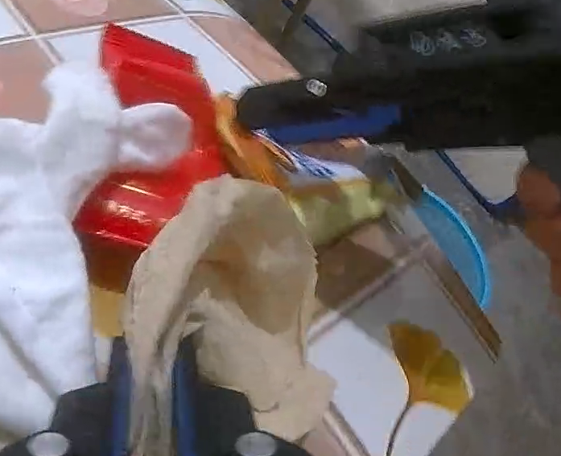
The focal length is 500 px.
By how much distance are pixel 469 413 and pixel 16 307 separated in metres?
0.927

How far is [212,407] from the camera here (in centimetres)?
8.9

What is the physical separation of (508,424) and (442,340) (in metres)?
0.859

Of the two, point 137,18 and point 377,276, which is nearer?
point 377,276

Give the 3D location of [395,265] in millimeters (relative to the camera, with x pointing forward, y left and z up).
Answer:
(224, -54, -17)

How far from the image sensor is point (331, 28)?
1.476 meters

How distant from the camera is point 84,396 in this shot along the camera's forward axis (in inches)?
3.45

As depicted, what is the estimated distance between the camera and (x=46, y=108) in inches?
7.51

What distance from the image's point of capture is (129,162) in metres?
0.147

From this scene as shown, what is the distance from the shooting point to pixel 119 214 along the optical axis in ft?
0.468

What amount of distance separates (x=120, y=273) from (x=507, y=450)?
959 millimetres

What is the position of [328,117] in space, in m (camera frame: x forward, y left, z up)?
(0.168, -0.018, 0.038)

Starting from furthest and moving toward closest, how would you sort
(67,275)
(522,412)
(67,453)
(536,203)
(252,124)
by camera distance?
1. (522,412)
2. (252,124)
3. (536,203)
4. (67,275)
5. (67,453)

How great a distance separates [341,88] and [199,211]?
0.236 ft

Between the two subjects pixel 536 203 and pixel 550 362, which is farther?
pixel 550 362

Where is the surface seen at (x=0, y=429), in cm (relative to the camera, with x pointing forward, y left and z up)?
(11.0, 7.3, -5.6)

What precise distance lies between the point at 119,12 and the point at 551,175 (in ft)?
0.798

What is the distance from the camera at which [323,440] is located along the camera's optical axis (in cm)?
15.5

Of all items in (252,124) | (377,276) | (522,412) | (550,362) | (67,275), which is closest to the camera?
(67,275)

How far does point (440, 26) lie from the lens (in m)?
0.131

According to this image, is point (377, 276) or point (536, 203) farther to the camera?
point (377, 276)

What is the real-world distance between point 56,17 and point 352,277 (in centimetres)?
20.6

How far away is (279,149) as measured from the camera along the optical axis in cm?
20.2
